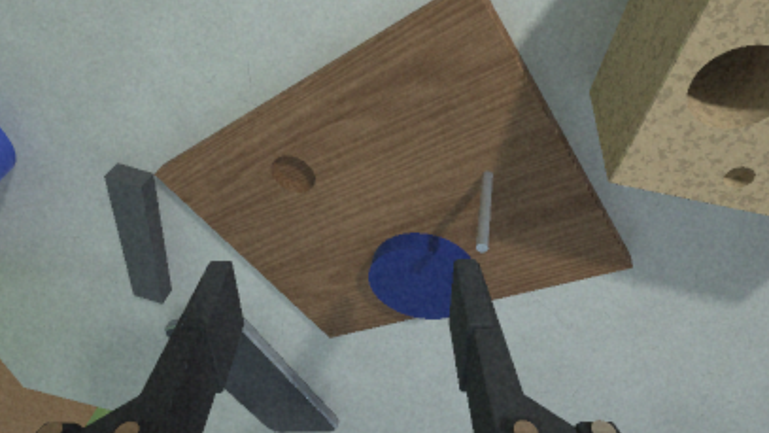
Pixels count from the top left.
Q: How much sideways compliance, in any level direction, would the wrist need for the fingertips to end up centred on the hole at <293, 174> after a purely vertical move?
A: 5 centimeters
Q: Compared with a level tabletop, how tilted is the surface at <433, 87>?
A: 0°
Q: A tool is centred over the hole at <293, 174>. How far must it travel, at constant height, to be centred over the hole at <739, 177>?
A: 16 centimeters
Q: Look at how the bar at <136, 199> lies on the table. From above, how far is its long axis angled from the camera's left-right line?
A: 79°
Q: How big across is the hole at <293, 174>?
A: 2 centimeters
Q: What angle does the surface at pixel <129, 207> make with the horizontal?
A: 0°
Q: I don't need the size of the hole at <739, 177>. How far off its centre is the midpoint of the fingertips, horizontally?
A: 11 centimeters
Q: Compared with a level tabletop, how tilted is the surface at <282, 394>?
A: 0°
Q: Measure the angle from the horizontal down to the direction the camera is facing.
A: 45°
